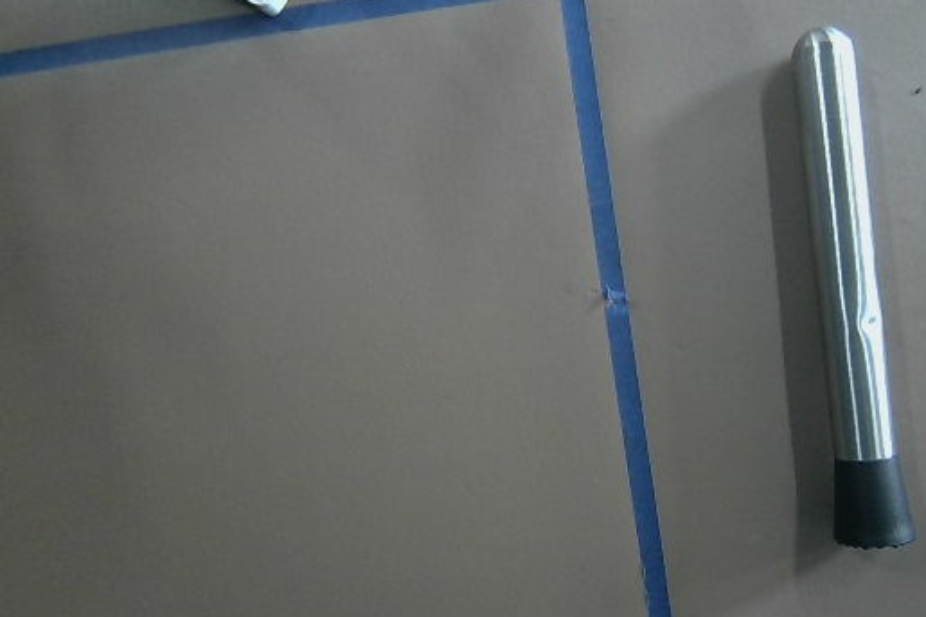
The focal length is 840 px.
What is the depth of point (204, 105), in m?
0.349
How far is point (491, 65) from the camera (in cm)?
34.7
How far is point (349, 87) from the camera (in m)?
0.348
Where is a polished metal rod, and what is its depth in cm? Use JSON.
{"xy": [872, 513], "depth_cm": 33.6}
